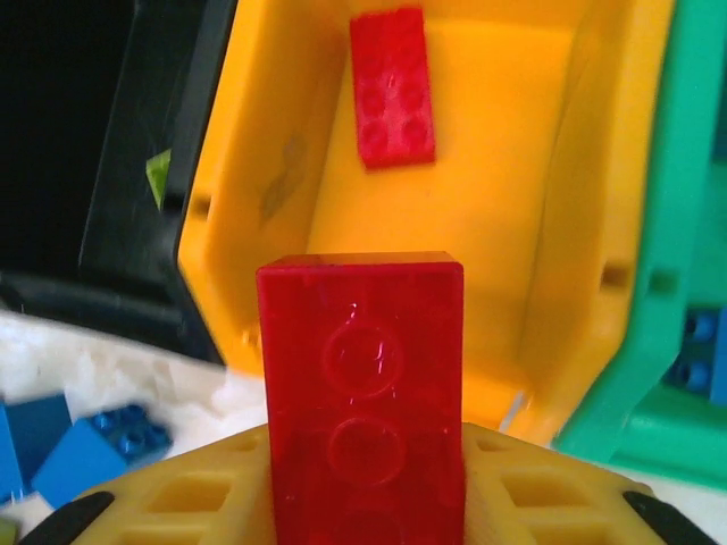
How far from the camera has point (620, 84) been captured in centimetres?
11.3

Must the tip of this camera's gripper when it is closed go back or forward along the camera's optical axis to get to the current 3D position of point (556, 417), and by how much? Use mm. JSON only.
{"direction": "forward", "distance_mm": 41}

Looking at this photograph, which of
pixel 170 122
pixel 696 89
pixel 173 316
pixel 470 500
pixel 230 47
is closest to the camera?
pixel 470 500

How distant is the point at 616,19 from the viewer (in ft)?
0.418

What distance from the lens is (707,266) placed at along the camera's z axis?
0.172m

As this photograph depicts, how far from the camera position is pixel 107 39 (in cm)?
22.1

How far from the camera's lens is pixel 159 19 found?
0.231 metres

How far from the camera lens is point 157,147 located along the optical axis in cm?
22.6

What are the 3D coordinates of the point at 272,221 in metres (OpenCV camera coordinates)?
(-0.034, -0.020, 0.164)

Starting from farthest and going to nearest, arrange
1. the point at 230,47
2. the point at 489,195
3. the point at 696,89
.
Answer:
1. the point at 489,195
2. the point at 230,47
3. the point at 696,89

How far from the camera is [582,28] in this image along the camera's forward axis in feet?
0.571

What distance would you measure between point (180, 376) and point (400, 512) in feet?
0.559

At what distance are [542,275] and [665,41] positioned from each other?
0.081 m

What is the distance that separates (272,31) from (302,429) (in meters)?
0.122

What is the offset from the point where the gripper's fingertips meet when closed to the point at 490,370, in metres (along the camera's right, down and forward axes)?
(0.043, -0.003, 0.060)

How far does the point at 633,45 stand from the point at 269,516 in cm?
13.6

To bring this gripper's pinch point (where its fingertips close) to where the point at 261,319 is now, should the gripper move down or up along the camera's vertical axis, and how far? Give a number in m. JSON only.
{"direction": "up", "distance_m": 0.029}

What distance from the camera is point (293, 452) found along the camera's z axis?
73mm

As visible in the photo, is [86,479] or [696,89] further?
[86,479]

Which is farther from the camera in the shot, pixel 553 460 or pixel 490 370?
pixel 490 370

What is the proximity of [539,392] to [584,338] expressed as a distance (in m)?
0.032

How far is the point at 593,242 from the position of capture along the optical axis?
0.113 m

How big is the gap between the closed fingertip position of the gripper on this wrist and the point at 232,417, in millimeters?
134

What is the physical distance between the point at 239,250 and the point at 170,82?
0.135 meters

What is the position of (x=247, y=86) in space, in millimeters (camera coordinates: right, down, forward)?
(-35, -57, 132)

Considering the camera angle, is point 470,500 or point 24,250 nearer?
point 470,500

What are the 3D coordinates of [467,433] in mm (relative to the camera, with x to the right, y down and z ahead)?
(19, 29, 83)
